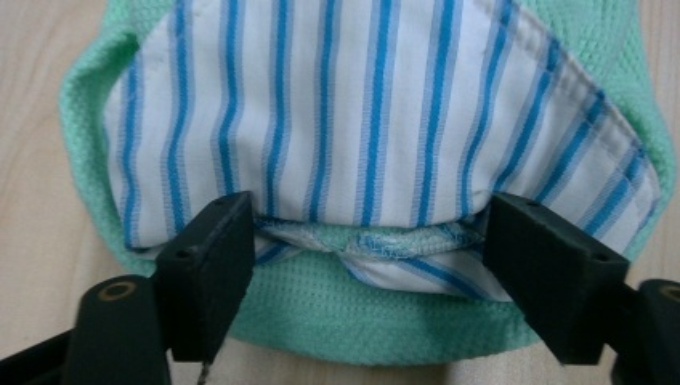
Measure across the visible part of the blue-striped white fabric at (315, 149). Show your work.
Real size ≈ 13.7 cm
Opposite edges: (109, 149), (643, 149)
Apparent size = 643 − 109 = 534 px
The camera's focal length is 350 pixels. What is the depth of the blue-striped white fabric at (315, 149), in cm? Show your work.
Depth = focal length × real size / apparent size = 350 × 13.7 / 534 = 9.0 cm
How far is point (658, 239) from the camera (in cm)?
11.2
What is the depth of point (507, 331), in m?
0.09
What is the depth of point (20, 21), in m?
0.12
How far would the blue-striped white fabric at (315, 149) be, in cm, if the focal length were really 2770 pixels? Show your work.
Depth = focal length × real size / apparent size = 2770 × 13.7 / 534 = 71.1 cm
